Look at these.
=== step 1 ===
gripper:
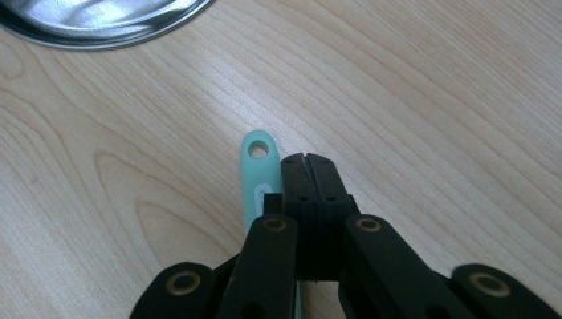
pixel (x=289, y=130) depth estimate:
12 cm.
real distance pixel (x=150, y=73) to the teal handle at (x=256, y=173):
7 cm.
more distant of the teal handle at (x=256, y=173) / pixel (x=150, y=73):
Pixel (x=150, y=73).
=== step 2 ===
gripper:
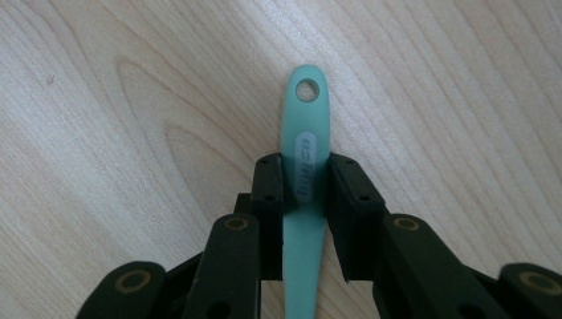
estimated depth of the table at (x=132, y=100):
10 cm.
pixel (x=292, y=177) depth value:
9 cm.
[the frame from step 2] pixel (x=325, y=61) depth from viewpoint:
10 cm.
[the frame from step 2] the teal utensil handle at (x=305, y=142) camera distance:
9 cm.
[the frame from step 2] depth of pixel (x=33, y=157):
11 cm.
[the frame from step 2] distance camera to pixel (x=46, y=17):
10 cm.
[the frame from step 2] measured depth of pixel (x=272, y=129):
11 cm.
